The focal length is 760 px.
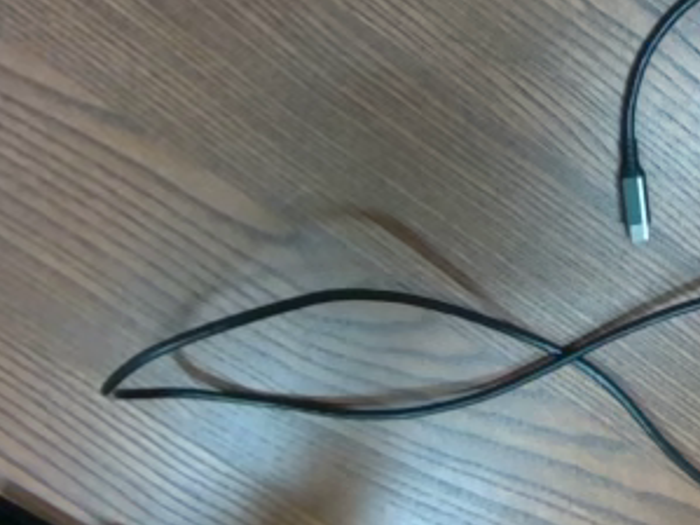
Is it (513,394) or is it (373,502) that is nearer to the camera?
(513,394)

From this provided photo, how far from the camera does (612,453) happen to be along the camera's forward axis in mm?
347

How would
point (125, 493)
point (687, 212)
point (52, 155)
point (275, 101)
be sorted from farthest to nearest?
point (125, 493) > point (52, 155) > point (275, 101) > point (687, 212)

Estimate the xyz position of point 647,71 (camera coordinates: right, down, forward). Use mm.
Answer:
(124, -81, 307)

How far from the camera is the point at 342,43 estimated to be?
33.4 cm

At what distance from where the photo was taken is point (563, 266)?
333mm

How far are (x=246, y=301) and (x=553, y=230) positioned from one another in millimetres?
146

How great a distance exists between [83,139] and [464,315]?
7.34 inches

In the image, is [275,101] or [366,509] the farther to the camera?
[366,509]

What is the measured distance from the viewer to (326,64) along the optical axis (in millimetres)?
338

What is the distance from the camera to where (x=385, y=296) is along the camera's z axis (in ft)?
1.161

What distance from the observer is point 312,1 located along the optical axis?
333 mm

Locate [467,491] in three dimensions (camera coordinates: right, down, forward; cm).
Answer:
(5.8, 11.3, 36.8)

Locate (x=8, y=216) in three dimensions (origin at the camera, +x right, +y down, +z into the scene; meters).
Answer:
(-0.153, -0.020, 0.387)

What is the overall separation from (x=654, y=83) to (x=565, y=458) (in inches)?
7.03

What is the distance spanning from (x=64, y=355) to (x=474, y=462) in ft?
0.673

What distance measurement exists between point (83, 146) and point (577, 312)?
9.18 inches

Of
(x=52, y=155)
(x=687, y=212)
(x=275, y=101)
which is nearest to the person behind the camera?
(x=687, y=212)

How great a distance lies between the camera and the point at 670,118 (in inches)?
12.16

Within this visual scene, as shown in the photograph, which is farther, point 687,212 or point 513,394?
point 513,394

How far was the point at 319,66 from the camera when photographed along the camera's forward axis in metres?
0.338

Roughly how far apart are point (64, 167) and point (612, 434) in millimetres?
280

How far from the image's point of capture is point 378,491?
37.9 centimetres
